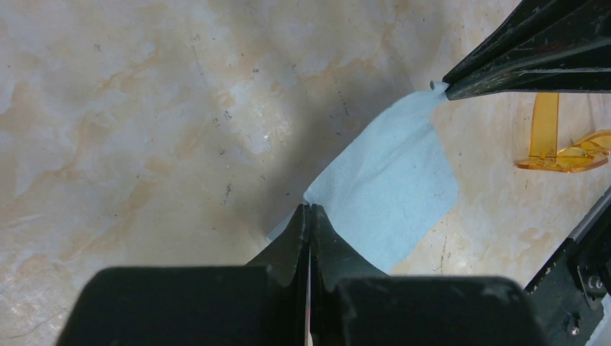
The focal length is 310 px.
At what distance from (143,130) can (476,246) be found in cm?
25.4

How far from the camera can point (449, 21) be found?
22.3 cm

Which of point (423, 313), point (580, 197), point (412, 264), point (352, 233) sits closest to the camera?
point (423, 313)

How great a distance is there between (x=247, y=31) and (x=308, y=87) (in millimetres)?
44

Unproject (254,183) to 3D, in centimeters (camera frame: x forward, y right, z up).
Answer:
(17.0, -3.0, -0.6)

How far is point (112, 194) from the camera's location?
0.141 metres

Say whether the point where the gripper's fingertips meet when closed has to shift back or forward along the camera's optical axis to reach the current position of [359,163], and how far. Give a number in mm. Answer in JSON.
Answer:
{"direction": "forward", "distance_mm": 37}

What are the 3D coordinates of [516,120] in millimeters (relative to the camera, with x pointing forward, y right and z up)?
(265, 177, 46)

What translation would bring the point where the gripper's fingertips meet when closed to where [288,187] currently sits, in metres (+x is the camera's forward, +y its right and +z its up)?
(0.029, -0.013, 0.011)

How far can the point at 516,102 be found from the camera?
26.3 cm

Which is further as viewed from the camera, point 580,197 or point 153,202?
point 580,197

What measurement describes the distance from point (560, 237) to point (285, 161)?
0.307m

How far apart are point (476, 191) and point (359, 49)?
149 millimetres

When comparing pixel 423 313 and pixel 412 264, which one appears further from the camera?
pixel 412 264

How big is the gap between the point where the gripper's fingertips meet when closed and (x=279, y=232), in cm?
3.7

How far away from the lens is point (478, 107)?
0.243 metres

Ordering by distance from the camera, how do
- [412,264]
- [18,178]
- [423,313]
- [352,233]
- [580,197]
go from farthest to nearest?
1. [580,197]
2. [412,264]
3. [352,233]
4. [18,178]
5. [423,313]

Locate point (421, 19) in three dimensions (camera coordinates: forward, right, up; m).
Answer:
(0.212, 0.076, 0.106)

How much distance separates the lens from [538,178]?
0.936 feet

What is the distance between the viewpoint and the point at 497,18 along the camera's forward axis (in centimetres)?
24.5

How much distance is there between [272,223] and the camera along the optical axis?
17.6 cm

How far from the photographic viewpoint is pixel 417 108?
0.649ft

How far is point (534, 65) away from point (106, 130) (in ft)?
0.635

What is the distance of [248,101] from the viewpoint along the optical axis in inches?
6.49

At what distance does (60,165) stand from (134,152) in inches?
1.13

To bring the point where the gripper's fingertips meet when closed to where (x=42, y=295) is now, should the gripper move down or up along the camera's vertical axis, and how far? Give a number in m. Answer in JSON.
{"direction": "down", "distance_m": 0.033}
